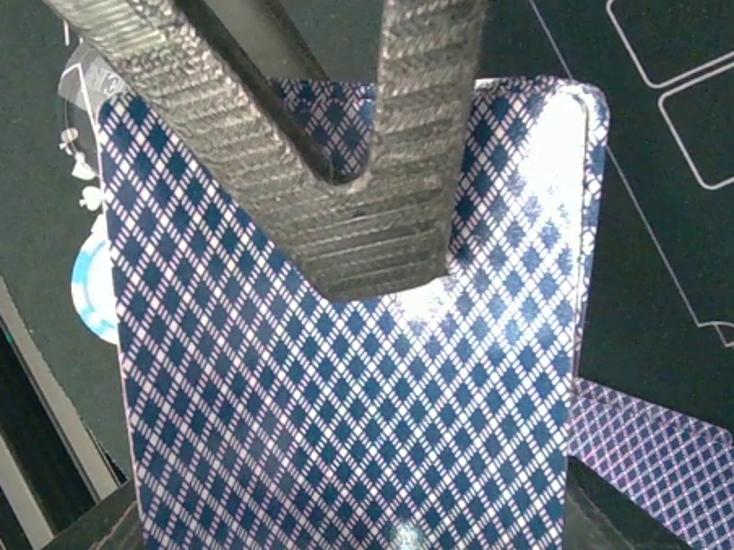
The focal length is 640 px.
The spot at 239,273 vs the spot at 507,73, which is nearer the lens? The spot at 239,273 is in front.
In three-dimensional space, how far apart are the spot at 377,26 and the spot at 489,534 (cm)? The distance is about 17.5 centimeters.
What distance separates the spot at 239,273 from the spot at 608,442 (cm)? Best guess: 15.0 centimeters.
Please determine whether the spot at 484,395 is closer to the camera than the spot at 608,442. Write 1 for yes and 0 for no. 1
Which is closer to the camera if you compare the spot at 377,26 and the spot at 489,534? The spot at 489,534, it seems.
